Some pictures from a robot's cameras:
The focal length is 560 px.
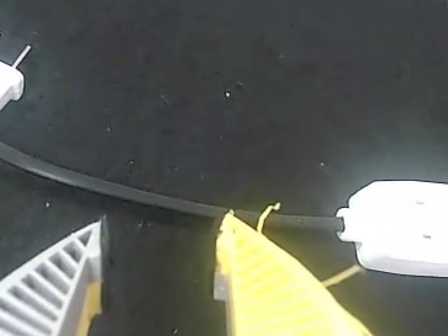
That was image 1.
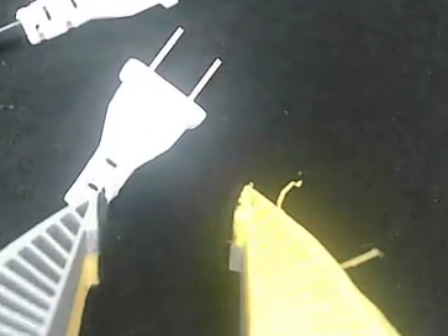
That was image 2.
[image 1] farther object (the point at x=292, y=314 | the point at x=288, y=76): the point at x=288, y=76
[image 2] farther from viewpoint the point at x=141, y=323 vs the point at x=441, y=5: the point at x=441, y=5
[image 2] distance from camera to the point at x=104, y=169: 0.136m
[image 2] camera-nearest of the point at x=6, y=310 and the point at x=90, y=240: the point at x=6, y=310
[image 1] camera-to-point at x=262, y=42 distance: 0.247m
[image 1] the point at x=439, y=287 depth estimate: 0.222m
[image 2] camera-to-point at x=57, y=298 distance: 0.094m
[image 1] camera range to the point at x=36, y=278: 0.106m
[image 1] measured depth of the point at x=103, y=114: 0.208m
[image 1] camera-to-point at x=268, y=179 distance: 0.219m
